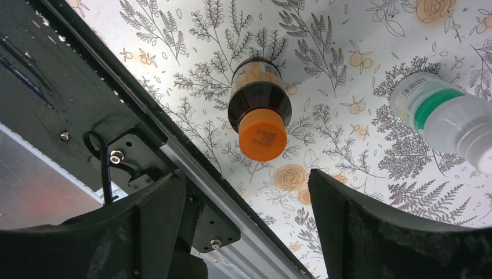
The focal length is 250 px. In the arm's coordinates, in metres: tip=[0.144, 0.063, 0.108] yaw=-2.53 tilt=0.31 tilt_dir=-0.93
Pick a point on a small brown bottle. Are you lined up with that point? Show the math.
Small brown bottle: at (260, 107)
Going straight down, the gripper lands at: (248, 102)
Gap right in the image: about 0.008 m
Gap up in the image: about 0.031 m
Image right, in the arm's axes = (cos(yaw), sin(yaw)) = (cos(-2.53), sin(-2.53)) = (-0.819, -0.574)
Image up, in the arm's axes = (-sin(yaw), cos(yaw)) = (0.574, -0.819)
Move = gap right * image right + gap up * image up = 0.008 * (-0.819, -0.574) + 0.031 * (0.574, -0.819) = (0.011, -0.030) m
Target = tip + move = (0.144, 0.063) + (0.011, -0.030) = (0.155, 0.033) m
Length of the move = sqrt(0.011^2 + (-0.030)^2) = 0.032 m
Lined up (within 0.02 m)? 0.032 >= 0.02, so no
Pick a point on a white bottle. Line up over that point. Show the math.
White bottle: at (448, 114)
Going straight down, the gripper lands at: (248, 102)
Gap right in the image: about 0.141 m
Gap up in the image: about 0.017 m, after correcting for the viewing angle (in raw pixels, the point is below the landing spot)
Image right, in the arm's axes = (cos(yaw), sin(yaw)) = (cos(-2.53), sin(-2.53)) = (-0.819, -0.574)
Image up, in the arm's axes = (-sin(yaw), cos(yaw)) = (0.574, -0.819)
Move = gap right * image right + gap up * image up = 0.141 * (-0.819, -0.574) + 0.017 * (0.574, -0.819) = (-0.106, -0.095) m
Target = tip + move = (0.144, 0.063) + (-0.106, -0.095) = (0.038, -0.032) m
Length of the move = sqrt((-0.106)^2 + (-0.095)^2) = 0.142 m
Lined up already (within 0.02 m)? 0.142 >= 0.02, so no
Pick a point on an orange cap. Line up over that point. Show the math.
Orange cap: at (261, 126)
Going straight down, the gripper lands at: (248, 102)
Gap right in the image: about 0.009 m
Gap up in the image: about 0.027 m, after correcting for the viewing angle (in raw pixels, the point is below the landing spot)
Image right, in the arm's axes = (cos(yaw), sin(yaw)) = (cos(-2.53), sin(-2.53)) = (-0.819, -0.574)
Image up, in the arm's axes = (-sin(yaw), cos(yaw)) = (0.574, -0.819)
Move = gap right * image right + gap up * image up = 0.009 * (-0.819, -0.574) + 0.027 * (0.574, -0.819) = (0.008, -0.027) m
Target = tip + move = (0.144, 0.063) + (0.008, -0.027) = (0.152, 0.036) m
Length of the move = sqrt(0.008^2 + (-0.027)^2) = 0.028 m
Lined up already (within 0.02 m)? 0.028 >= 0.02, so no
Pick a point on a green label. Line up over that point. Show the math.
Green label: at (448, 94)
Going straight down, the gripper lands at: (248, 102)
Gap right in the image: about 0.148 m
Gap up in the image: about 0.025 m
Image right, in the arm's axes = (cos(yaw), sin(yaw)) = (cos(-2.53), sin(-2.53)) = (-0.819, -0.574)
Image up, in the arm's axes = (-sin(yaw), cos(yaw)) = (0.574, -0.819)
Move = gap right * image right + gap up * image up = 0.148 * (-0.819, -0.574) + 0.025 * (0.574, -0.819) = (-0.107, -0.105) m
Target = tip + move = (0.144, 0.063) + (-0.107, -0.105) = (0.037, -0.042) m
Length of the move = sqrt((-0.107)^2 + (-0.105)^2) = 0.150 m
Lined up already (within 0.02 m)? 0.150 >= 0.02, so no
